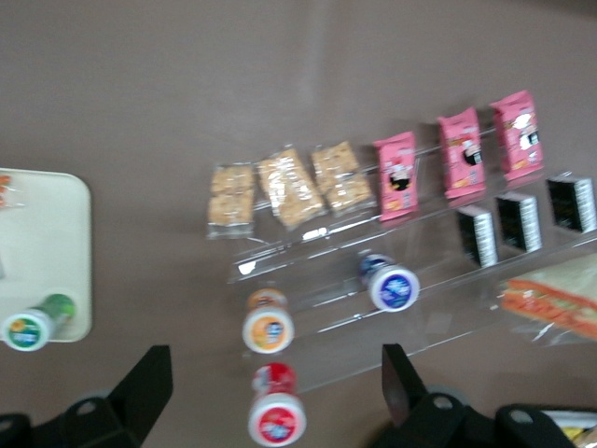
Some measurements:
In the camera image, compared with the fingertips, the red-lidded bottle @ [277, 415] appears lower.
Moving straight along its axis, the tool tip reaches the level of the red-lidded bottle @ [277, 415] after 203 mm.
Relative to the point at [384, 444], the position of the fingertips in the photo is higher.
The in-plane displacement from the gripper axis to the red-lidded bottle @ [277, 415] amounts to 18 mm left and 177 mm down.
